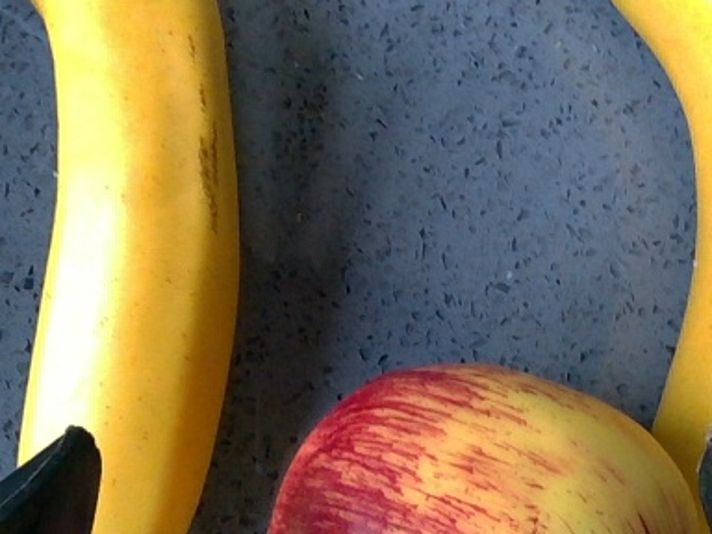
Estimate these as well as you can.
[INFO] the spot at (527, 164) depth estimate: 0.18 meters
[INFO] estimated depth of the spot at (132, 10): 0.14 meters
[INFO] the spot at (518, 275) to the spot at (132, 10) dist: 0.10 meters
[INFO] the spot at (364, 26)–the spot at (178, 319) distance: 0.09 meters
